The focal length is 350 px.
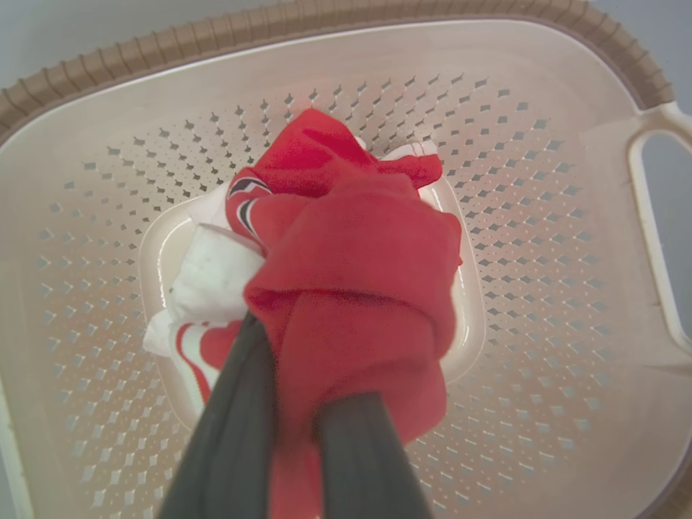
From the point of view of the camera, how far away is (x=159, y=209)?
230 mm

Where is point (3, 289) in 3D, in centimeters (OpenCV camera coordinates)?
(-14.5, 1.3, 13.2)

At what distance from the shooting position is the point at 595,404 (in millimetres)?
219

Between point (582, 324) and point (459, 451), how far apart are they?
0.360 feet

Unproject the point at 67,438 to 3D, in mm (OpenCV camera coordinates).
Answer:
(-125, 81, 146)

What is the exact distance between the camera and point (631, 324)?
20.5 cm

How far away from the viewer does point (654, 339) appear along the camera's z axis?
19.5 centimetres

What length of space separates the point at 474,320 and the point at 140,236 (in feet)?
0.879

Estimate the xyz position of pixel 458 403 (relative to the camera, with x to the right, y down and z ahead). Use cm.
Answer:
(8.2, 10.7, 27.6)

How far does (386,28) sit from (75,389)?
216mm

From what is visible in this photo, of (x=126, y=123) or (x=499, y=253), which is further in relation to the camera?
(x=499, y=253)

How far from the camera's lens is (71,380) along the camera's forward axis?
0.516 feet

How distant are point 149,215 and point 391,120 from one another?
0.169 meters

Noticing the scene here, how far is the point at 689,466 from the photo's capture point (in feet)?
0.550

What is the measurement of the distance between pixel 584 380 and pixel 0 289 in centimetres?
31.1

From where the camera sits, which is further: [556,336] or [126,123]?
[556,336]

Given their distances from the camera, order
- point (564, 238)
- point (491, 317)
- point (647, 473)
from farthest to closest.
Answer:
1. point (491, 317)
2. point (564, 238)
3. point (647, 473)

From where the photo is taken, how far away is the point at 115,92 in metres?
0.129

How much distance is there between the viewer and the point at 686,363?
0.181m

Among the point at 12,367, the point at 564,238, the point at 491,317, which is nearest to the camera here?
the point at 12,367

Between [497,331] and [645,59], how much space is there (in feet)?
0.672

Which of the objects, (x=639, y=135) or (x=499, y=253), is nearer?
(x=639, y=135)

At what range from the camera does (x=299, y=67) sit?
154 mm
